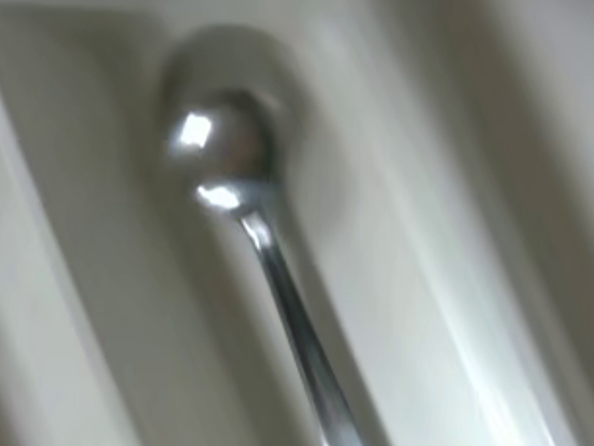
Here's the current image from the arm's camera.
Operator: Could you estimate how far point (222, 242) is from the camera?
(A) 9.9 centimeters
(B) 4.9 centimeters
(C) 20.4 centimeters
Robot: C
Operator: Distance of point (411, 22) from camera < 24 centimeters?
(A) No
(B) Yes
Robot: B
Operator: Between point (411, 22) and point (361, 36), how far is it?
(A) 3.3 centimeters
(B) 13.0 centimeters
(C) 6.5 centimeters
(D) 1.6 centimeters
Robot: D
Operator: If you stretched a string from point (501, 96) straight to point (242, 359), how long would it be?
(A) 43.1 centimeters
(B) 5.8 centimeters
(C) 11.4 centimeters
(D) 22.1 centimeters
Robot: C
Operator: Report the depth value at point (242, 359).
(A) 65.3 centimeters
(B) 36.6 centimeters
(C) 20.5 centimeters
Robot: C
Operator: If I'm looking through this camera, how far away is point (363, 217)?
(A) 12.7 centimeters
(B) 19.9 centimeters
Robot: B
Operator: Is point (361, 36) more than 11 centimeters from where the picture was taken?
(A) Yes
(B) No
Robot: A
